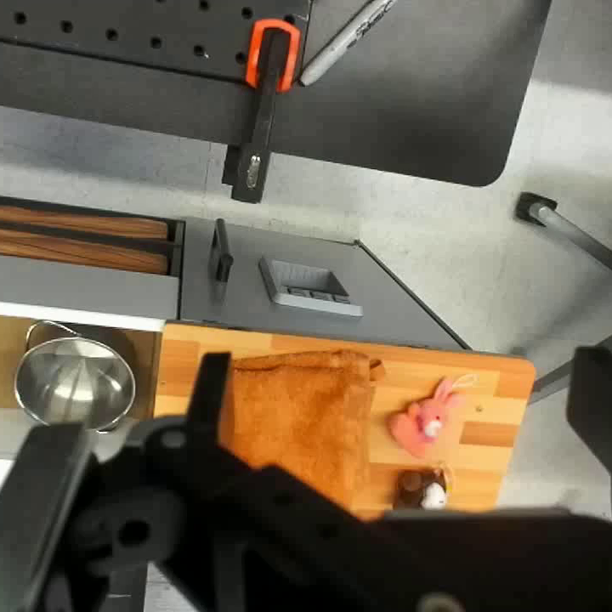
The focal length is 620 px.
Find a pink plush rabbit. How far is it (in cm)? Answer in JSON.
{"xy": [417, 423], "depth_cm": 66.3}
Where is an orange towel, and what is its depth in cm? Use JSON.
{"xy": [304, 392], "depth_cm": 61.2}
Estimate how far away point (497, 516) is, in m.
0.10
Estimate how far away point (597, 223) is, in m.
1.24
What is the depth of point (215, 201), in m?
1.13
